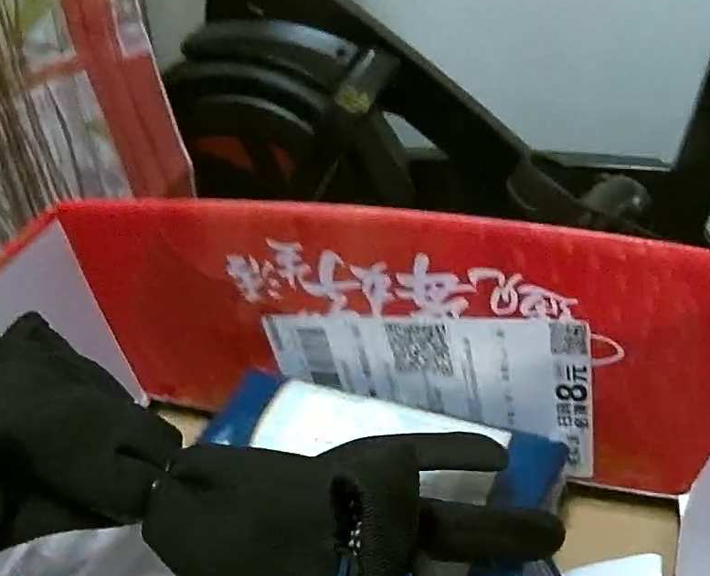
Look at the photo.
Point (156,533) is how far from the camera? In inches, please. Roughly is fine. Approx. 7 inches
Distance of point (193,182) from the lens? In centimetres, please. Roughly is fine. Approx. 82 centimetres
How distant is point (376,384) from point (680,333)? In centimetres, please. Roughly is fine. Approx. 12 centimetres
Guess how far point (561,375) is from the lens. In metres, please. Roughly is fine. Approx. 0.24 metres
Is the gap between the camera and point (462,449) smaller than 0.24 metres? Yes
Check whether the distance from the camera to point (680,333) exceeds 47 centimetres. No
